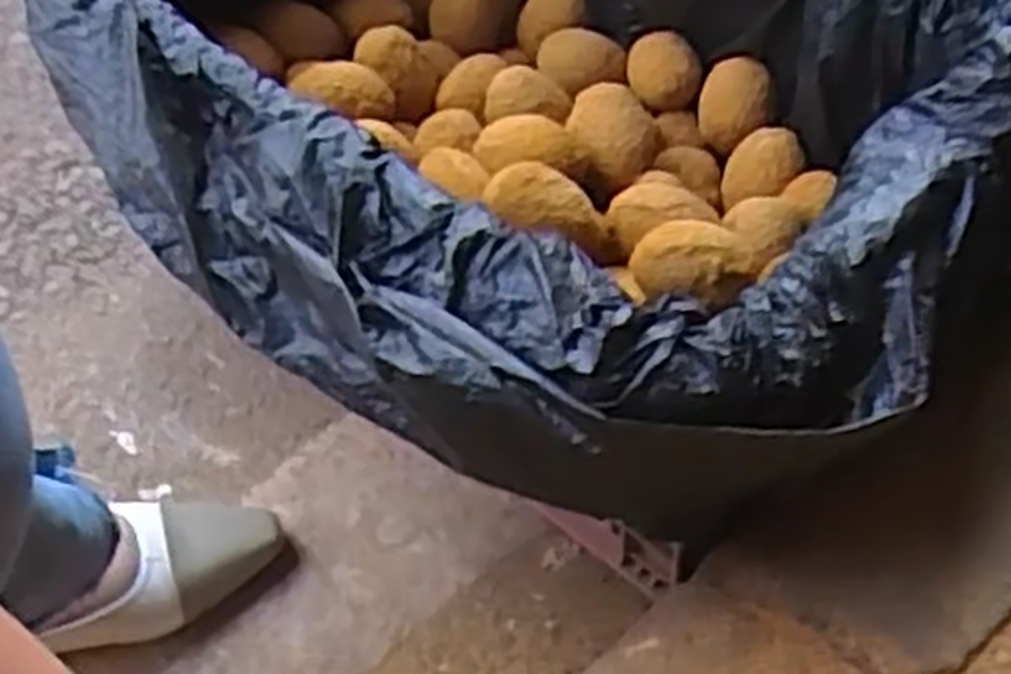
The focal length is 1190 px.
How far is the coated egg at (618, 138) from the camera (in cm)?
70.9
